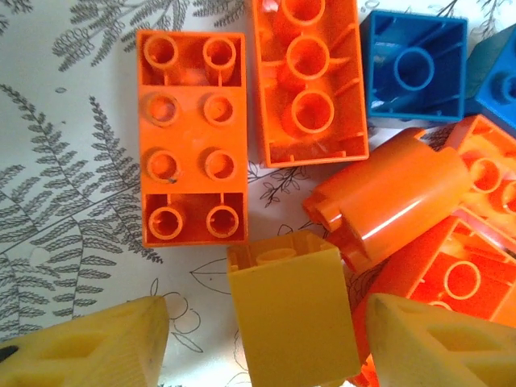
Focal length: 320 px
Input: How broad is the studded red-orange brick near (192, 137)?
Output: 3.1 centimeters
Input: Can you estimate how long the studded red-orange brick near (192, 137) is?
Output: 6.3 centimeters
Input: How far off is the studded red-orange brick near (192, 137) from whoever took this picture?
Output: 9.2 centimeters
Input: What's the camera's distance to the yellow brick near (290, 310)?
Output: 8.7 centimeters
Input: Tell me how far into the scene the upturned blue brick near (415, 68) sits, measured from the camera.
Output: 10.2 centimeters
